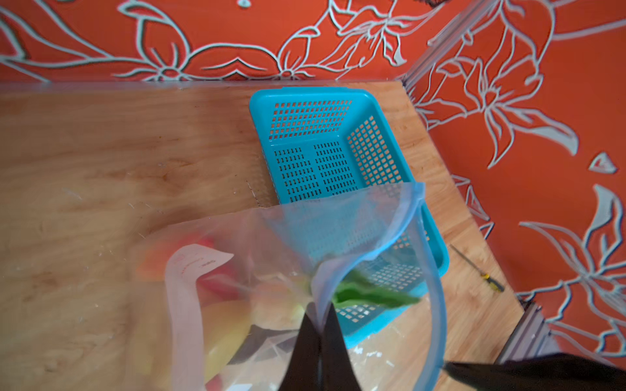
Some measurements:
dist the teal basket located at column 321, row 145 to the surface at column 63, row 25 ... 41 centimetres
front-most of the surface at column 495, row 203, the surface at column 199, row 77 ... The surface at column 199, row 77
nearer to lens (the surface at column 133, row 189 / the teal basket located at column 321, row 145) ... The surface at column 133, row 189
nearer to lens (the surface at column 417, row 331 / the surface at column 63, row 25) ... The surface at column 63, row 25
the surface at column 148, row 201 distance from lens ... 32 centimetres
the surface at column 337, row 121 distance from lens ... 47 centimetres
